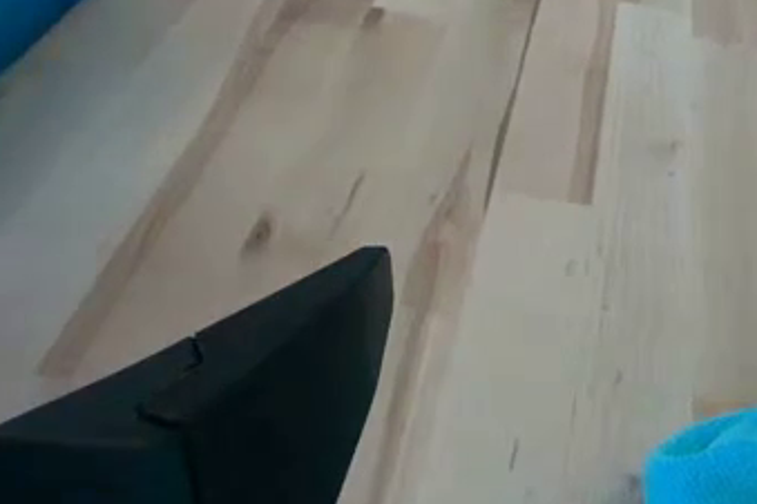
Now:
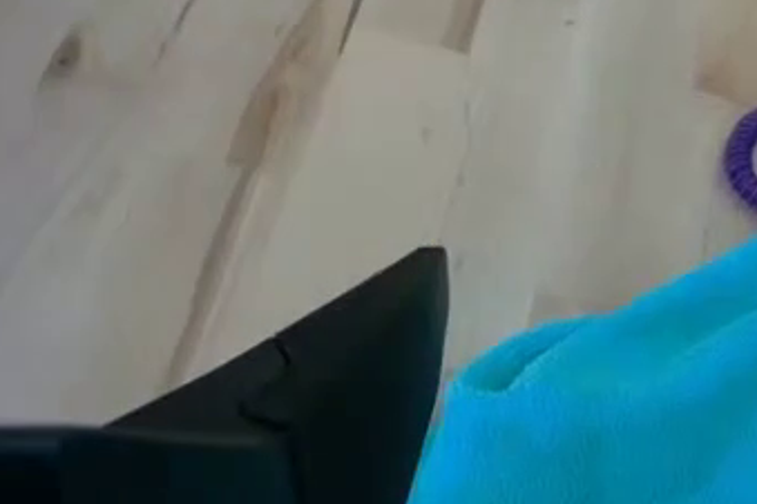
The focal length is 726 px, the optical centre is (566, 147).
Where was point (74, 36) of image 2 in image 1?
[266, 216]
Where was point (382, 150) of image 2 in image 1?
[534, 287]
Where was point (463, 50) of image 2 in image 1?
[587, 202]
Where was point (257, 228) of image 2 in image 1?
[435, 360]
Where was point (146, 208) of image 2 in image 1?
hidden
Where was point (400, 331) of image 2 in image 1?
on the gripper
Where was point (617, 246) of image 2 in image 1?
[756, 352]
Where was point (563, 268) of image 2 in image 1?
[712, 376]
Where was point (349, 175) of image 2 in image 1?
[508, 309]
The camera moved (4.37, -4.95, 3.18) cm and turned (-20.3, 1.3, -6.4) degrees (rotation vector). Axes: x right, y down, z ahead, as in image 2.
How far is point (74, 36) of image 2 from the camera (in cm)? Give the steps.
Match in image 1: (266, 216)
Lens distortion: small
Corrected for the turn = (266, 216) rotated by (20.3, -1.3, 6.4) degrees = (243, -83)
Disparity in x = 243 - 74 = 169 px
Pixels from centre = 243 - 566 = -323 px
Depth = (focal length × move right - pixels from centre × move ahead) / disparity = (726 × 4.37 - (-323) × 3.18) / 169 = (3172.62 - (-1027.14)) / 169 = 4199.76 / 169 = 24.9 cm
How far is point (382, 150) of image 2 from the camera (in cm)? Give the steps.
Match in image 1: (534, 287)
Lens distortion: small
Corrected for the turn = (534, 287) rotated by (20.3, -1.3, 6.4) degrees = (517, 22)
Disparity in x = 517 - 382 = 135 px
Pixels from centre = 517 - 566 = -49 px
Depth = (focal length × move right - pixels from centre × move ahead) / disparity = (726 × 4.37 - (-49) × 3.18) / 135 = (3172.62 - (-155.82)) / 135 = 3328.44 / 135 = 24.7 cm
